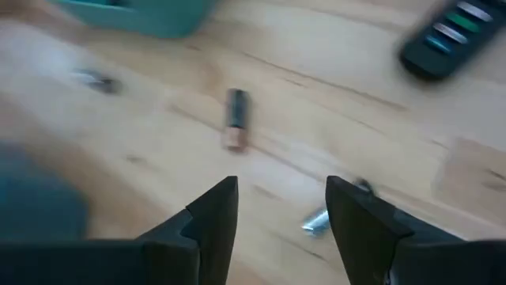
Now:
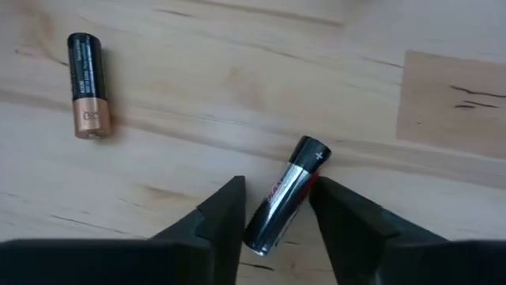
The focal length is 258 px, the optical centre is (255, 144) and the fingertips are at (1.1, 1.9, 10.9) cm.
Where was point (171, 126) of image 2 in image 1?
[278, 153]
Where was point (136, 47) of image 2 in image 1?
[267, 101]
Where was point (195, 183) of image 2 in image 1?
[283, 191]
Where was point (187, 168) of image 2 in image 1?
[281, 180]
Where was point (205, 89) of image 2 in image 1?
[303, 135]
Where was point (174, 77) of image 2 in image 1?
[286, 124]
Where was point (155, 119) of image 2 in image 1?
[269, 147]
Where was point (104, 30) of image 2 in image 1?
[250, 87]
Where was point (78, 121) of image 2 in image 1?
[228, 140]
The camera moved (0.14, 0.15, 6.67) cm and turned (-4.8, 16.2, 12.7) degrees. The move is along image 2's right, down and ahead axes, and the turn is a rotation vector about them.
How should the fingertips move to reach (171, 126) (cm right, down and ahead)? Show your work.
Match in image 1: (278, 153)
Lens distortion: small
Without the rotation = (278, 153) rotated by (4.8, -16.2, -12.7) degrees = (204, 134)
Disparity in x = 204 − 171 = 33 px
Pixels from centre = 204 − 255 = -51 px
Depth = (focal length × move right − pixels from centre × move ahead) / disparity = (258 × 0.14 − (-51) × 6.67) / 33 = (36.12 − (-340.17)) / 33 = 376.29 / 33 = 11.4 cm
Right of the camera = (x − centre x) × depth / focal length = (171 − 255) × 11.4 / 258 = -3.7 cm
Down from the camera = (y − centre y) × depth / focal length = (126 − 144) × 11.4 / 258 = -0.8 cm
From the fingertips = (right, down, depth) − fingertips = (-3.7, -0.8, 11.4) − (1.1, 1.9, 10.9) = (-4.8, -2.7, 0.5) cm
Between the fingers? no
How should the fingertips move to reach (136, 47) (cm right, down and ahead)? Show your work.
Match in image 1: (267, 101)
Lens distortion: small
Without the rotation = (267, 101) rotated by (4.8, -16.2, -12.7) degrees = (180, 83)
Disparity in x = 180 − 136 = 44 px
Pixels from centre = 180 − 255 = -75 px
Depth = (focal length × move right − pixels from centre × move ahead) / disparity = (258 × 0.14 − (-75) × 6.67) / 44 = (36.12 − (-500.25)) / 44 = 536.37 / 44 = 12.2 cm
Right of the camera = (x − centre x) × depth / focal length = (136 − 255) × 12.2 / 258 = -5.6 cm
Down from the camera = (y − centre y) × depth / focal length = (47 − 144) × 12.2 / 258 = -4.6 cm
From the fingertips = (right, down, depth) − fingertips = (-5.6, -4.6, 12.2) − (1.1, 1.9, 10.9) = (-6.7, -6.5, 1.3) cm
Between the fingers? no
